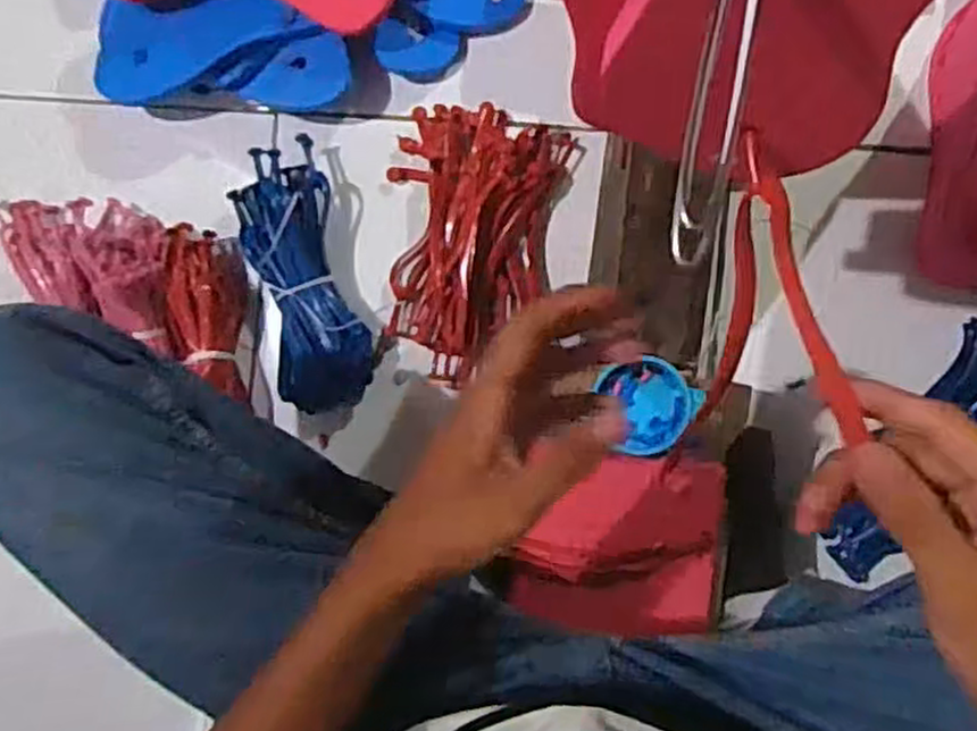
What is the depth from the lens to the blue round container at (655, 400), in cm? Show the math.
Edges: (593, 392), (704, 392)
True size across the line of sight: about 8.3 cm
Size in pixels = 704 - 593 = 111 px
Focal length: about 850 px
Distance from the camera = focal length * true size / size in pixels = 850 * 8.3 / 111 = 63.6 cm
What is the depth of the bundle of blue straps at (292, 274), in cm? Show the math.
Edges: (269, 148), (337, 409)
True size across the line of sight: about 23.4 cm
Size in pixels = sqrt((337 - 269)^2 + (409 - 148)^2) = 270 px
Distance from the camera = focal length * true size / size in pixels = 850 * 23.4 / 270 = 73.7 cm
